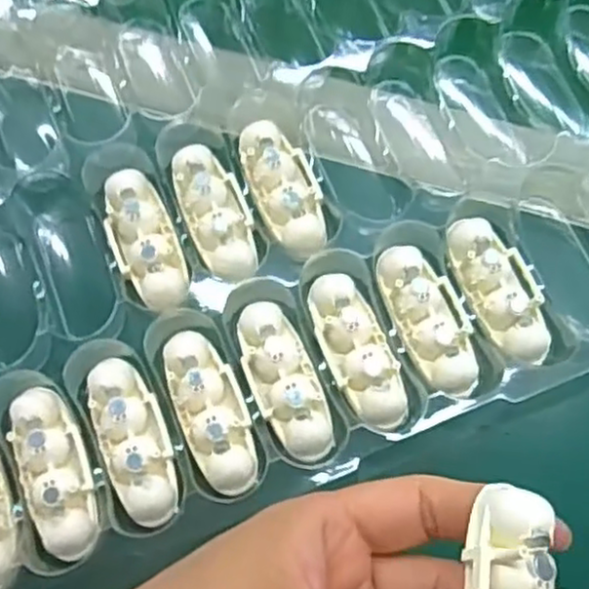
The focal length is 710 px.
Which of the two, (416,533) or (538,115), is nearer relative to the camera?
(416,533)

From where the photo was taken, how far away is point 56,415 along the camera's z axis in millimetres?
269

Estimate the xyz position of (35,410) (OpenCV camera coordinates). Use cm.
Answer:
(-9.8, 4.4, 26.4)

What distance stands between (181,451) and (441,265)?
0.415ft

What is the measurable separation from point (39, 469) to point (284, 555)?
0.111 meters

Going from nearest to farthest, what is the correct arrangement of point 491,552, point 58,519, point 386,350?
point 491,552 < point 58,519 < point 386,350

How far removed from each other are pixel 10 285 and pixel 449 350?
7.77 inches

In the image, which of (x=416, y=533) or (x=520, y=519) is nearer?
(x=520, y=519)

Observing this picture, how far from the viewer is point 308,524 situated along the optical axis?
0.204m

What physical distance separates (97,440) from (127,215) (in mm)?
90

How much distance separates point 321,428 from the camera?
0.266 m

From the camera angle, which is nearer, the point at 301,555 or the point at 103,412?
the point at 301,555

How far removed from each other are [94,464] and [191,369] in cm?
5.1

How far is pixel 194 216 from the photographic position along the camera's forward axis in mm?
294

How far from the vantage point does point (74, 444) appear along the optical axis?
0.266 m

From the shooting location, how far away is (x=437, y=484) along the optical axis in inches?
8.41

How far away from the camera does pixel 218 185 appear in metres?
0.296

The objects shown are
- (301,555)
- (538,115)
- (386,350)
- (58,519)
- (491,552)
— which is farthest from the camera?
(538,115)

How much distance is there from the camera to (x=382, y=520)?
209 mm

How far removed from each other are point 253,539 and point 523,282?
0.511 feet

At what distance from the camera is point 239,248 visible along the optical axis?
28.7cm

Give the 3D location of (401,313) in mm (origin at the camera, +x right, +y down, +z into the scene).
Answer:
(42, 8, 282)

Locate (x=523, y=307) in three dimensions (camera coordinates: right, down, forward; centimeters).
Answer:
(8.8, 0.5, 27.5)
